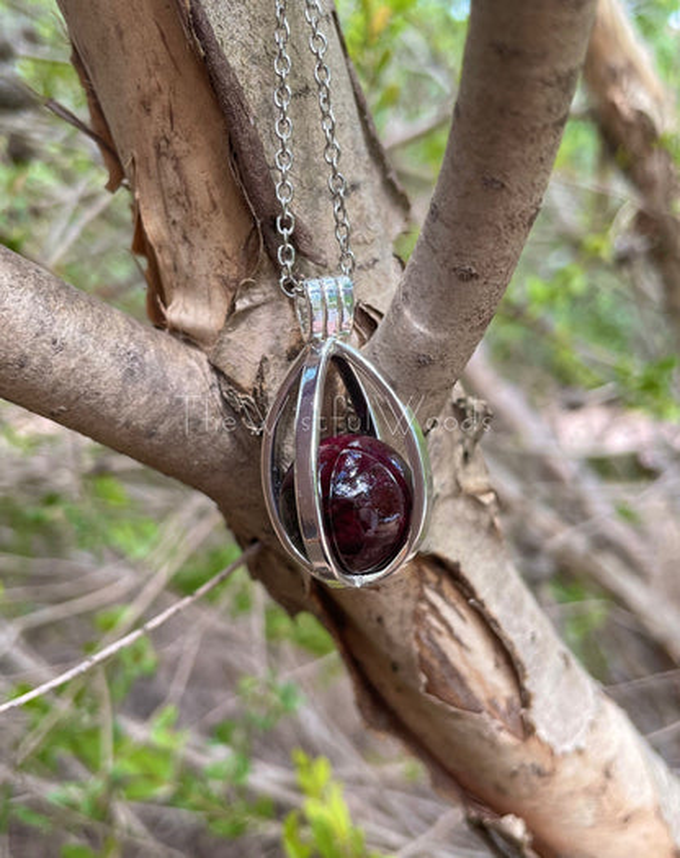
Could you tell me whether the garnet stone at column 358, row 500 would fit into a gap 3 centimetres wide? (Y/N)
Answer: Y
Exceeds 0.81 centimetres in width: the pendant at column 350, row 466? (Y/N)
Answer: Y
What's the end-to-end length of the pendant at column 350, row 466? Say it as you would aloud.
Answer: four centimetres
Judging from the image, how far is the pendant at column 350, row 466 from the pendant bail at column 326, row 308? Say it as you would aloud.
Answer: two centimetres
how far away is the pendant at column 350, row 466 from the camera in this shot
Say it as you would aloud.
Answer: sixteen centimetres
